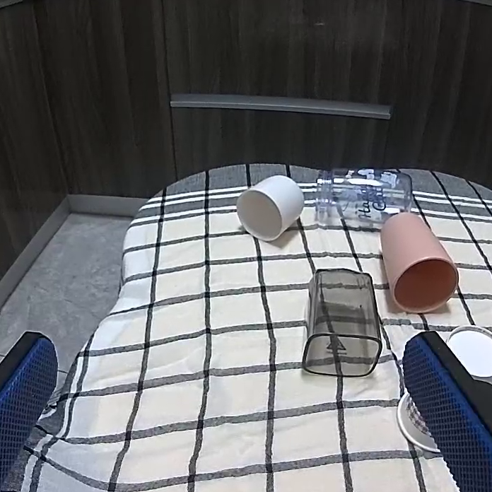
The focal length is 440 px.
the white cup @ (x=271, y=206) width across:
8.5 cm
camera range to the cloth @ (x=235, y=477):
29.1 cm
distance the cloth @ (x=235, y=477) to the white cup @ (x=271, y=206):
30.9 cm
